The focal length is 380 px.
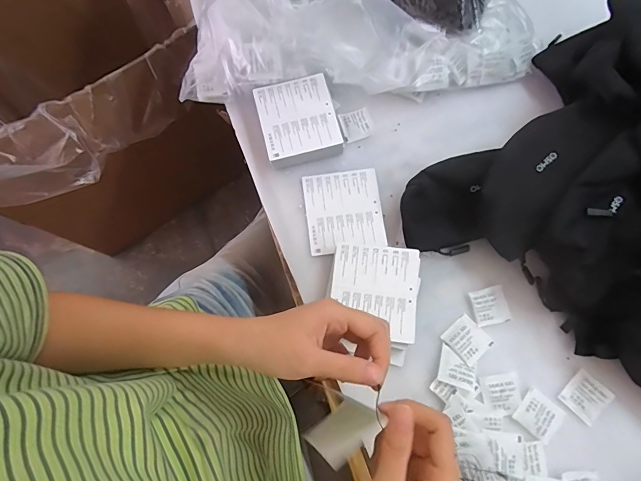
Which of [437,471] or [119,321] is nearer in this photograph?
[437,471]

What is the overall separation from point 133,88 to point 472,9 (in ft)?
2.05

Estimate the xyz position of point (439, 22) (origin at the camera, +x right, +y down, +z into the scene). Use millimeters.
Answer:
(150, -275, 482)

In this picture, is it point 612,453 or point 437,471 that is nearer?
point 437,471

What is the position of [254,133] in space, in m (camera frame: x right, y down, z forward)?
(-0.083, -0.134, 0.479)

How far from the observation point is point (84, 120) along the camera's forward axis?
73.0cm

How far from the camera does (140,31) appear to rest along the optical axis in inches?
44.70

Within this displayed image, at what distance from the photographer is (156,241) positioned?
1.27 meters

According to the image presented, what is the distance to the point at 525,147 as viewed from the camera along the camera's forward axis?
0.41 m

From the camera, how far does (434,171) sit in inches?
17.10

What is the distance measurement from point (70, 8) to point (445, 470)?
1.33 meters

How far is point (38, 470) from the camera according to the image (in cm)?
19.6

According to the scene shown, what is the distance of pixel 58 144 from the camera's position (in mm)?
703

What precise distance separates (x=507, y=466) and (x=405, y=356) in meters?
0.14

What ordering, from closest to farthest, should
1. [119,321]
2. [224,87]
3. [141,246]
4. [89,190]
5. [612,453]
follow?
[119,321] < [612,453] < [224,87] < [89,190] < [141,246]

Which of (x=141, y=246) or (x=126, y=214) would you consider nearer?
(x=126, y=214)

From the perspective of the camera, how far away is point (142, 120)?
82.1cm

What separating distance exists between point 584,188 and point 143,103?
782mm

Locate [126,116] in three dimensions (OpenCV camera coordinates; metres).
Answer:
(-0.405, -0.259, 0.793)

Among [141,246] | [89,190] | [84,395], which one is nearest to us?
[84,395]

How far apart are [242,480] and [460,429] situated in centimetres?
21.4

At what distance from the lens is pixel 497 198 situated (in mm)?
395

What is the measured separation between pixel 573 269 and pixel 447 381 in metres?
0.17
